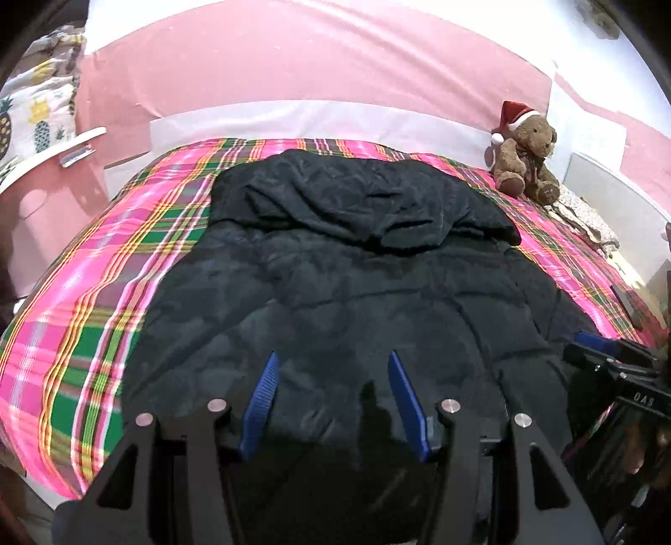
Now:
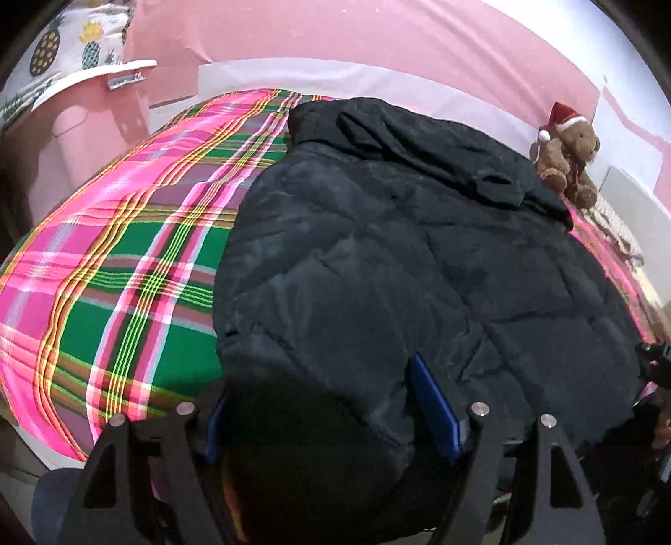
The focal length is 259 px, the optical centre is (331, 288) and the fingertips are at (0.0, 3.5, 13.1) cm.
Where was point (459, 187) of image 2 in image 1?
[362, 244]
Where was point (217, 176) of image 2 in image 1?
[146, 269]
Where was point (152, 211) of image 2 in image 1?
[97, 313]
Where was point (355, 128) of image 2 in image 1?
[260, 200]
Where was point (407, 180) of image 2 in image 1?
[300, 253]
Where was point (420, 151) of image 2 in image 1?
[322, 212]
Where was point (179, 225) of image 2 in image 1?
[114, 329]
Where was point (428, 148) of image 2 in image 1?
[329, 208]
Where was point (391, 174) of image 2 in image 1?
[288, 248]
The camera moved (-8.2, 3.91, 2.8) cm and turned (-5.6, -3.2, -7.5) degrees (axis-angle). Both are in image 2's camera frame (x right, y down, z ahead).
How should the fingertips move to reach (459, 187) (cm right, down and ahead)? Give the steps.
Match in image 1: (362, 244)
Lens distortion: too large to triangulate
Depth: about 23.5 cm
Right of the camera: about 13.6 cm
Down from the camera: about -10.7 cm
From the fingertips = (right, down, depth) - fingertips = (13.6, -10.7, 23.5) - (0.0, 3.5, 13.1) = (13.6, -14.2, 10.4) cm
Between the fingers? no
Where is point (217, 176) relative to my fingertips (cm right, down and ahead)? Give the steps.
Match in image 1: (146, 269)
Lens distortion: too large to triangulate
Depth: about 22.5 cm
Right of the camera: about -11.4 cm
Down from the camera: about -11.3 cm
From the fingertips = (right, down, depth) - fingertips = (-11.4, -11.3, 22.5) - (0.0, 3.5, 13.1) = (-11.4, -14.8, 9.4) cm
Between the fingers? no
